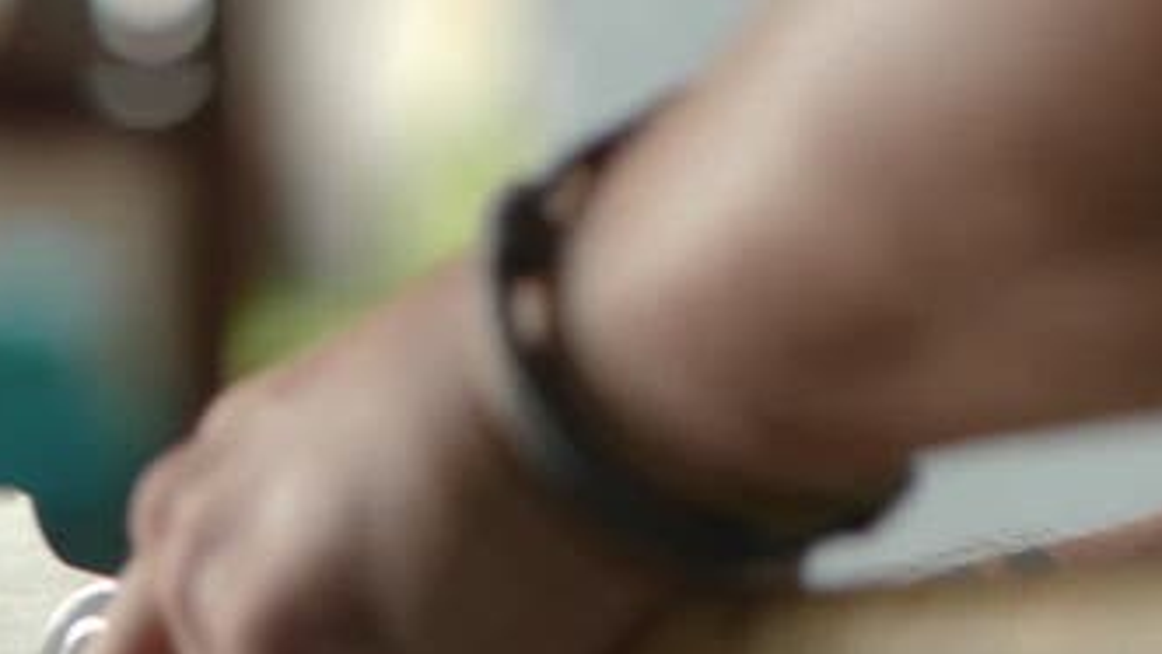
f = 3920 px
Prompt: Camera distance of the black beaded bracelet (cm)?
Response: approx. 55.6 centimetres

Prompt: open gripper how much for the black beaded bracelet (cm)?
Response: approx. 6.1 centimetres

